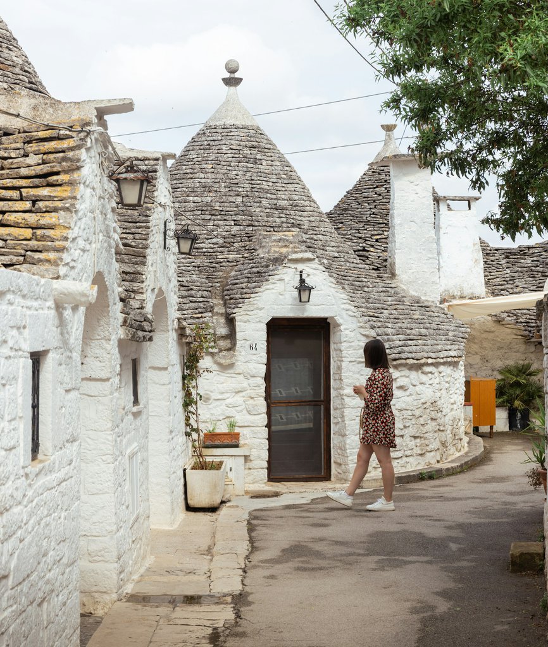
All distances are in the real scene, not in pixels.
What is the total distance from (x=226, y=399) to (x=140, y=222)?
4619mm

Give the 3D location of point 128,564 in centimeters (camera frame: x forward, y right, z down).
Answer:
(636, -114, 188)

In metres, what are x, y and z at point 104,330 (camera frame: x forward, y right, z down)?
(5.84, -1.21, 0.05)

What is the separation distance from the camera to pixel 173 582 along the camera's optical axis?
21.7 ft

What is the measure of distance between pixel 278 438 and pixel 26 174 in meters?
8.35

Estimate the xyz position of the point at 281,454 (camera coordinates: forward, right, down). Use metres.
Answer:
(12.73, 0.12, 2.05)

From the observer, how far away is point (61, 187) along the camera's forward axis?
489 centimetres

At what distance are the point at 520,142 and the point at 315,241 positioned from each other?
6.47m

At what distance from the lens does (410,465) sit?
1259 centimetres

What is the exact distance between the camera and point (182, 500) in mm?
10000

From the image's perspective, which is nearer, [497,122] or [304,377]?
[497,122]

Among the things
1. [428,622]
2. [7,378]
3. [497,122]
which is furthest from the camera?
[497,122]

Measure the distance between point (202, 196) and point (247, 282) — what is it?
2.45 meters

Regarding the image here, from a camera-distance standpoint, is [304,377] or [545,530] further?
[304,377]

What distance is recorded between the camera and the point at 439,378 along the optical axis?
13.5m

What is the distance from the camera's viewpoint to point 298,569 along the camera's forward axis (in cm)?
691

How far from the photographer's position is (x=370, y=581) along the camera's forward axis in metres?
6.41

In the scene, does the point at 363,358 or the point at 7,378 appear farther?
the point at 363,358

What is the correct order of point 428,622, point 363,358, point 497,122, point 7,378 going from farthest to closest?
point 363,358 > point 497,122 > point 428,622 > point 7,378

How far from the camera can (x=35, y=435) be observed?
14.0 ft

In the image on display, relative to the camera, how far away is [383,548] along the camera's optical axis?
7.46 metres

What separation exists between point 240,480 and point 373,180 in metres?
9.42

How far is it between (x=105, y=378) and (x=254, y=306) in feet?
20.9
